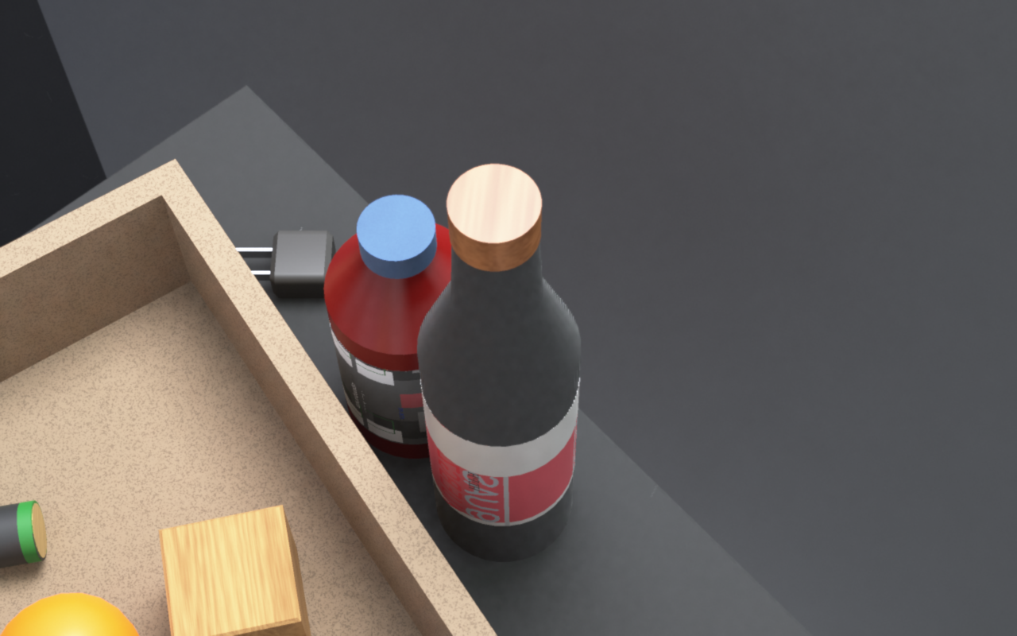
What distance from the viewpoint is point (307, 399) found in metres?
0.660

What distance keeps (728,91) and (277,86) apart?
488mm

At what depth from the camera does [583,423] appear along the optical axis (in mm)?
737

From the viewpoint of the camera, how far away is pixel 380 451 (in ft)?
2.398

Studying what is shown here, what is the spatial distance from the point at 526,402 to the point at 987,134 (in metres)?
1.277

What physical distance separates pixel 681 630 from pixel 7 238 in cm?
77.0

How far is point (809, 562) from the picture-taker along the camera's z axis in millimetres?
1498

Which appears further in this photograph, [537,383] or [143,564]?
[143,564]

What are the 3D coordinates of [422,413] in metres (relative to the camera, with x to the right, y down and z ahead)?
(-0.036, 0.040, 0.691)

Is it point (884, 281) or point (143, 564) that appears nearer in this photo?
point (143, 564)

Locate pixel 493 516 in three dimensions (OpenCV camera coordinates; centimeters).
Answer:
(-0.6, 8.0, 66.1)

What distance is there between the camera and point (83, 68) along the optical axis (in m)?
1.792

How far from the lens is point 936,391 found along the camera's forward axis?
5.195 ft

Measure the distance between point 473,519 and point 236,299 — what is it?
0.135 meters

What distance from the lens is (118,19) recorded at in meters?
1.827

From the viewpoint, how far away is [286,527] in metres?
0.659

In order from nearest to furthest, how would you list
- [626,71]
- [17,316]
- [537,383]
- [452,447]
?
[537,383] < [452,447] < [17,316] < [626,71]
